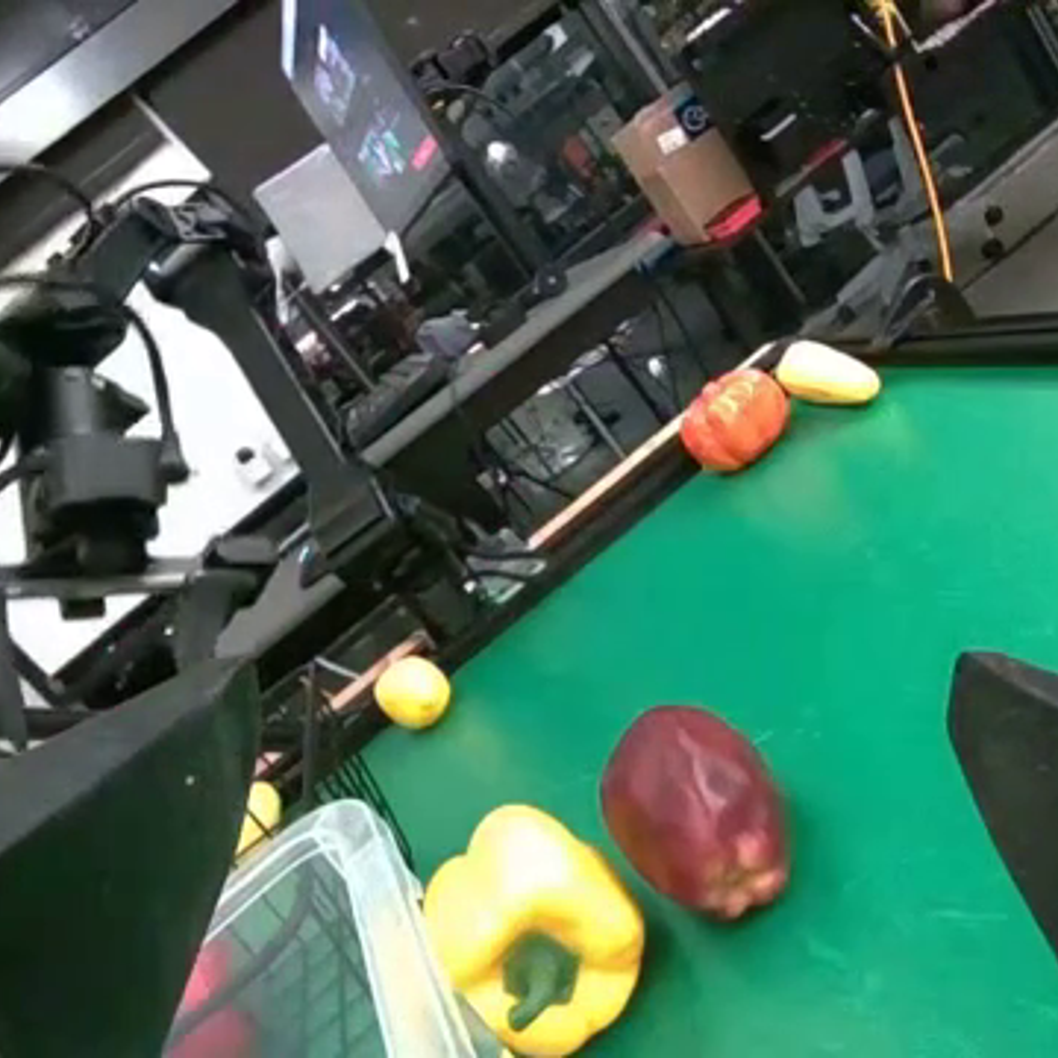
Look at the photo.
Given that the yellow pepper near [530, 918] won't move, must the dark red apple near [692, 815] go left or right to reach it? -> left
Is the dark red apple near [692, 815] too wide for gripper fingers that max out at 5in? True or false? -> false
